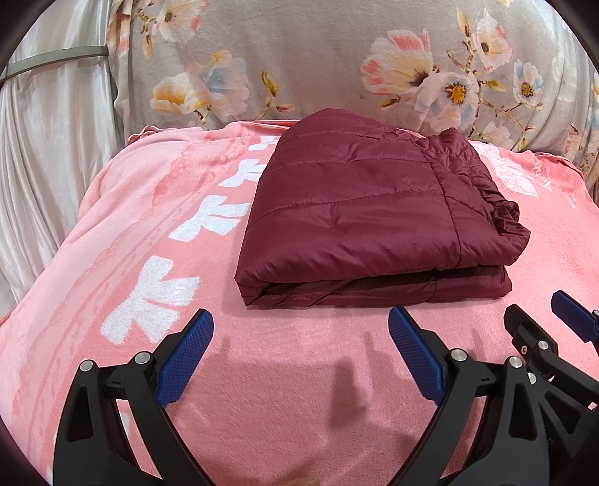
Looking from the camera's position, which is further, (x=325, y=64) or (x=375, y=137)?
(x=325, y=64)

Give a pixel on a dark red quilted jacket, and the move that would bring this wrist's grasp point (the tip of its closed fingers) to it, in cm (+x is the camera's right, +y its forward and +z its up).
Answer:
(367,209), offset (4.9, 2.8, 5.9)

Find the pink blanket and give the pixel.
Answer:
[150,209]

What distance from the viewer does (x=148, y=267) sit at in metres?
0.227

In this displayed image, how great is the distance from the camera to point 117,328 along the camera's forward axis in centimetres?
15.8

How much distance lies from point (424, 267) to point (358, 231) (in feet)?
0.168

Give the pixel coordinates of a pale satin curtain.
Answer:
(45, 150)

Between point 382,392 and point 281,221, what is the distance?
0.135m

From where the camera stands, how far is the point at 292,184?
0.615 feet

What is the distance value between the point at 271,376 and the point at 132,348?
12.5cm

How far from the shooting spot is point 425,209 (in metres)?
0.150

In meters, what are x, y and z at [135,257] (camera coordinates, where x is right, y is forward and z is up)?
(-0.211, 0.244, -0.017)

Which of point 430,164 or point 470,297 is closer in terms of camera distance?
point 470,297

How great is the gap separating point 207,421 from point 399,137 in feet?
1.095

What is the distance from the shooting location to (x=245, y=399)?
119mm

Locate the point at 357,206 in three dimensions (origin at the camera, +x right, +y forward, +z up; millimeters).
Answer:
(42, 161, 27)

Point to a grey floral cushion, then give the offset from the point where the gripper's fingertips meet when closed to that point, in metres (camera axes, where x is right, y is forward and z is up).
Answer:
(337, 64), offset (0.084, 0.257, 0.428)

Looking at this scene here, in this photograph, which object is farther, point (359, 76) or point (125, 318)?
point (359, 76)

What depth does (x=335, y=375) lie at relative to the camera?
129 mm

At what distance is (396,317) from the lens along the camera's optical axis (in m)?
0.104

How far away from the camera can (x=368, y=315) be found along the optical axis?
0.531ft
